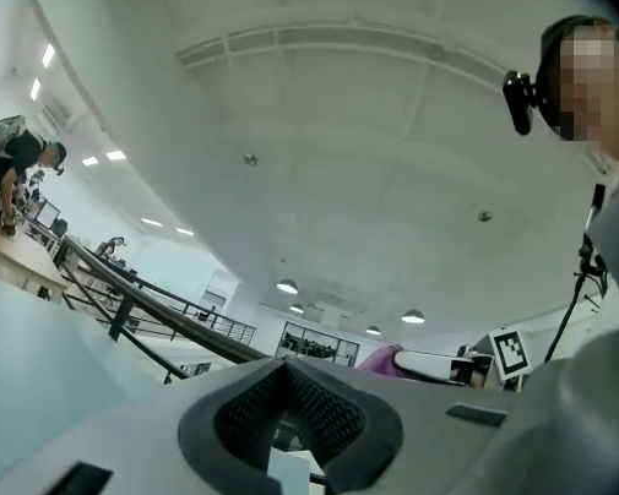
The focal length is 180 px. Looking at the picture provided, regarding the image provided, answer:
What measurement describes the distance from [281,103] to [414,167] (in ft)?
6.33

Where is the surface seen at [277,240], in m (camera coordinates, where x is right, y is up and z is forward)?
(-0.763, 0.168, 4.415)

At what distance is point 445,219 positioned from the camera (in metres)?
2.68

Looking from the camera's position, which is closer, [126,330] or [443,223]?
[126,330]

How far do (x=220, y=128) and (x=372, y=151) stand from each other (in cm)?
229.3

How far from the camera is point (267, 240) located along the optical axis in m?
4.53

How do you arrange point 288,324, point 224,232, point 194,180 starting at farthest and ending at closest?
point 288,324 → point 224,232 → point 194,180

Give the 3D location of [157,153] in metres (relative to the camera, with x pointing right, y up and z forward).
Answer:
(-1.888, 1.248, 1.790)

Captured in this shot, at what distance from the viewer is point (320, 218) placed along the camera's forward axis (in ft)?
11.59

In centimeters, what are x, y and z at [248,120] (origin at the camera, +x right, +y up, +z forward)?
(-84.6, 187.7, 235.4)

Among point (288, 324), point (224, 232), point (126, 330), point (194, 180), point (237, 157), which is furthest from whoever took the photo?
point (288, 324)

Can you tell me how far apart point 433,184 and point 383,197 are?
2.488 feet

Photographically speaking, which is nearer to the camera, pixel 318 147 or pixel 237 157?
pixel 318 147

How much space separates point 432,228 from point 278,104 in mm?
2984

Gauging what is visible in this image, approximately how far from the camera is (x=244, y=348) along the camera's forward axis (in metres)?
0.63

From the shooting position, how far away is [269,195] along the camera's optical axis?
3430 millimetres

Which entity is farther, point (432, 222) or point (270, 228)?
point (270, 228)

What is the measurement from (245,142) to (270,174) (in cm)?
66.5

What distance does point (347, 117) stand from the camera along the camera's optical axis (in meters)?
2.06

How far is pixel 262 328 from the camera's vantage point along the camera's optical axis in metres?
5.88

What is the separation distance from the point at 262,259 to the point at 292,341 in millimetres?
3095

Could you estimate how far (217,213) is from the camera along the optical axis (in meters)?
3.14

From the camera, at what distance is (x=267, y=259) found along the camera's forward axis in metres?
5.11
